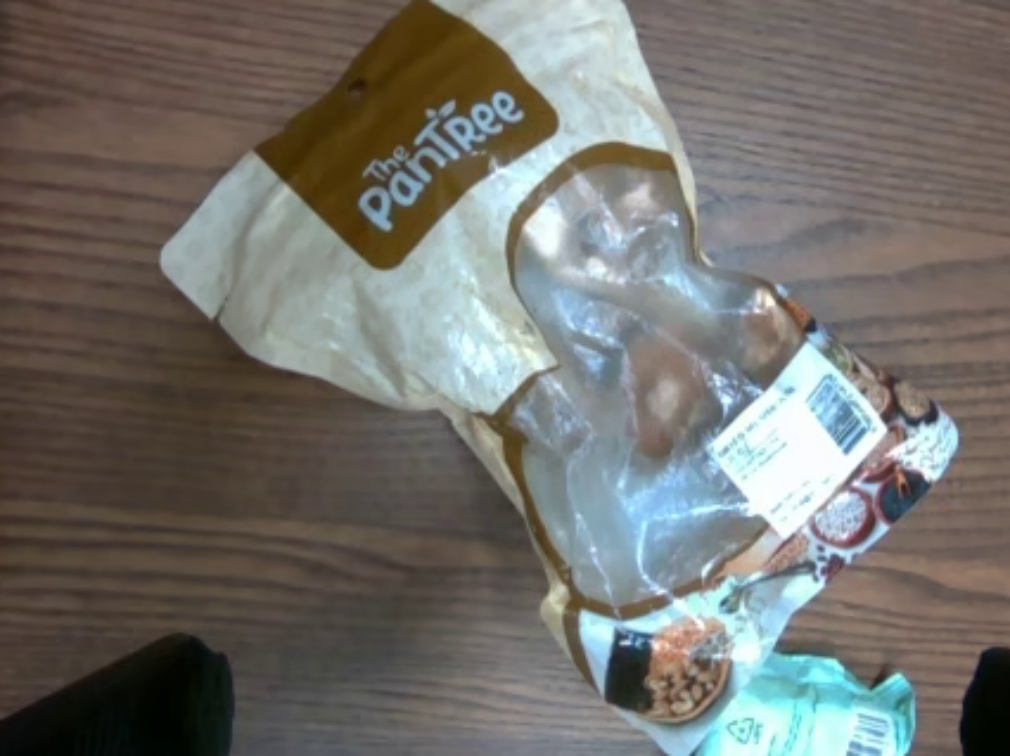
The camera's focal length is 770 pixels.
Prompt: the label at (802,439), width
Response: Around 4.7cm across.

Prompt: Which is farther away in this picture, the snack bag at (437,252) or the label at (802,439)?
Response: The farther one is the label.

